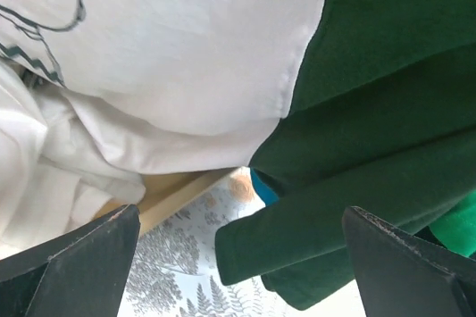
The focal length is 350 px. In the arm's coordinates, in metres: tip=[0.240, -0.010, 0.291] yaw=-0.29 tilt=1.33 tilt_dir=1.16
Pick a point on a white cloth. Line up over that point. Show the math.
White cloth: pixel (171, 53)
Spot straight below the gripper: (123, 281)
Error right in the picture ≈ -0.032 m, after correcting for the viewing angle (in raw pixels, the point is right of the landing spot)
Error up in the picture ≈ 0.095 m
Picture right, in the arm's axes = (cos(yaw), sin(yaw)) = (cos(-0.29), sin(-0.29)) = (0.958, -0.286)
Picture up, in the arm's axes = (-sin(yaw), cos(yaw)) = (0.286, 0.958)
Move = error right · picture right + error up · picture up = -0.032 · (0.958, -0.286) + 0.095 · (0.286, 0.958) = (-0.003, 0.100) m
Target = tip + move = (0.240, -0.010) + (-0.003, 0.100) = (0.237, 0.090) m
Distance to move = √((-0.003)² + 0.100²) = 0.100 m
Lined up to begin with (within 0.02 m)? 0.100 ≥ 0.02, so no
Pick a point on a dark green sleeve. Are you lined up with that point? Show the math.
Dark green sleeve: pixel (367, 195)
Spot straight below the gripper: (123, 281)
Error right in the picture ≈ 0.070 m
Error up in the picture ≈ 0.019 m
Picture right, in the arm's axes = (cos(yaw), sin(yaw)) = (cos(-0.29), sin(-0.29)) = (0.958, -0.286)
Picture up, in the arm's axes = (-sin(yaw), cos(yaw)) = (0.286, 0.958)
Move = error right · picture right + error up · picture up = 0.070 · (0.958, -0.286) + 0.019 · (0.286, 0.958) = (0.072, -0.002) m
Target = tip + move = (0.240, -0.010) + (0.072, -0.002) = (0.312, -0.012) m
Distance to move = √(0.072² + (-0.002)²) = 0.072 m
Lined up (within 0.02 m)? 0.072 ≥ 0.02, so no
